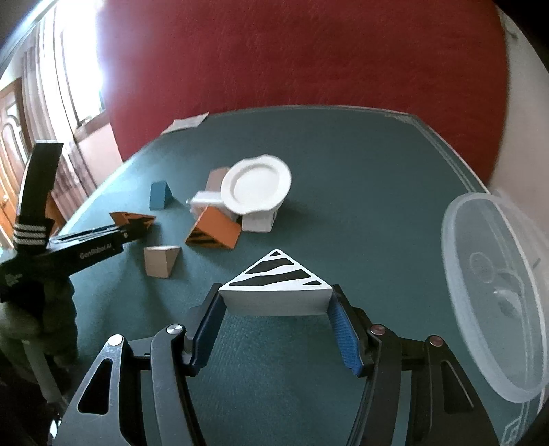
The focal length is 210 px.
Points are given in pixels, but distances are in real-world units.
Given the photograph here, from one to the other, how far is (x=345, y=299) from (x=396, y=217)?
0.450ft

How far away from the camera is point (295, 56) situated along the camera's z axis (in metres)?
0.442

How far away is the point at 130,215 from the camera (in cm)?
19.0

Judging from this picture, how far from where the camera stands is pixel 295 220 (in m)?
0.201

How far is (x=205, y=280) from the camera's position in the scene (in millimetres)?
165

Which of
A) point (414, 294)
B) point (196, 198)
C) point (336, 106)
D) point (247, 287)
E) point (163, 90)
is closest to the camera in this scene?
point (247, 287)

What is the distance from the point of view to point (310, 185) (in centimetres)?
23.7

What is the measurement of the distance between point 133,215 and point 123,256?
49 mm

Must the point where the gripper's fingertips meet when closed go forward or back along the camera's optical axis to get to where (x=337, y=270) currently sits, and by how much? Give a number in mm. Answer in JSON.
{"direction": "forward", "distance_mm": 29}

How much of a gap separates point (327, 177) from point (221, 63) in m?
0.551

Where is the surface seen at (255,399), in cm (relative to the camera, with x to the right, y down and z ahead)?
(-1.2, 10.3, 10.2)

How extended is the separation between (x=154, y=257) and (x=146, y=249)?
0.013m

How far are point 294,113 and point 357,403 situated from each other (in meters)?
0.541

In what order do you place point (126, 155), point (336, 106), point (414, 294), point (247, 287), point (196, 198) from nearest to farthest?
point (247, 287) → point (414, 294) → point (196, 198) → point (336, 106) → point (126, 155)

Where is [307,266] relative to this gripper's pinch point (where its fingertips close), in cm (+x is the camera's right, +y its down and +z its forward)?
(2.4, -1.1, 3.5)

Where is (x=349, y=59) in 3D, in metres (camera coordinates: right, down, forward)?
(0.207, -0.491, 0.419)

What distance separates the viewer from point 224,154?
1.078 ft

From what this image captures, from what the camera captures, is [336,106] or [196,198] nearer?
[196,198]

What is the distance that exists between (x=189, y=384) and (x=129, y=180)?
384 mm

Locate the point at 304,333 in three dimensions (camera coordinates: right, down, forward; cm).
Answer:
(1.9, 6.7, 12.9)

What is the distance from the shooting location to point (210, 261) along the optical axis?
0.179 m

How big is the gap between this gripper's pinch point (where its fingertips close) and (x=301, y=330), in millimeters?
33

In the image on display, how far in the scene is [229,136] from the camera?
1.290 feet

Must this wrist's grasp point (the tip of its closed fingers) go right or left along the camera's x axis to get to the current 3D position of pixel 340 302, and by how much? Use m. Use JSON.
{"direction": "right", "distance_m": 0.029}

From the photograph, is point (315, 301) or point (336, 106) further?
point (336, 106)

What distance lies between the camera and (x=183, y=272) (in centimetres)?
17.4

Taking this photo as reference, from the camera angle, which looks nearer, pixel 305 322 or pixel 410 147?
pixel 305 322
